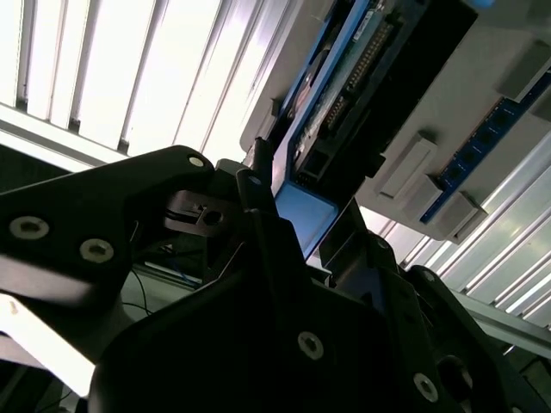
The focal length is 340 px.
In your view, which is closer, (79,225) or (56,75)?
(79,225)

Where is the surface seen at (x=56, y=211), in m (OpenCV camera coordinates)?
(-0.044, 0.001, 0.068)

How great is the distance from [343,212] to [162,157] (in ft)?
0.229

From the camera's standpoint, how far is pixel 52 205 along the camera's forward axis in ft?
0.227

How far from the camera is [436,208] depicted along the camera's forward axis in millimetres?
260

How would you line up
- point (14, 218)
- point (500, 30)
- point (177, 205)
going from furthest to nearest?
point (500, 30) > point (177, 205) > point (14, 218)

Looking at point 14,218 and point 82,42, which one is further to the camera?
point 82,42

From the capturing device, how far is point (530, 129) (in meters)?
0.252

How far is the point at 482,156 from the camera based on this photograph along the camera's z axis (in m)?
0.237

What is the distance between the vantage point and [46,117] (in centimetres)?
26.4

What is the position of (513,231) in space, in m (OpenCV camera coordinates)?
(0.218, 0.025, 0.308)

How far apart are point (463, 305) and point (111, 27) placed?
0.408 meters

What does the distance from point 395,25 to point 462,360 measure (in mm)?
93

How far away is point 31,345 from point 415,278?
10.7 cm

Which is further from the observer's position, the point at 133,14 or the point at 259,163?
the point at 133,14

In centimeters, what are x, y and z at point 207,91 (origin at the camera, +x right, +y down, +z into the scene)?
(-4.9, -8.4, 25.2)

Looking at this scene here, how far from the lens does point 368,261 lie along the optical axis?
108 mm

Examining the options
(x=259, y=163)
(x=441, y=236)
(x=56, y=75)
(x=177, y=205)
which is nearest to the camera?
(x=177, y=205)

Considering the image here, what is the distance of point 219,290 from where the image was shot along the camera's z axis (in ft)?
0.243

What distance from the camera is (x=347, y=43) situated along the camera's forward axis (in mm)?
121

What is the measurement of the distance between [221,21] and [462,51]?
0.163m

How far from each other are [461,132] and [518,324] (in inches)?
10.09

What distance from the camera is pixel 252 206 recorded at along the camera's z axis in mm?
99
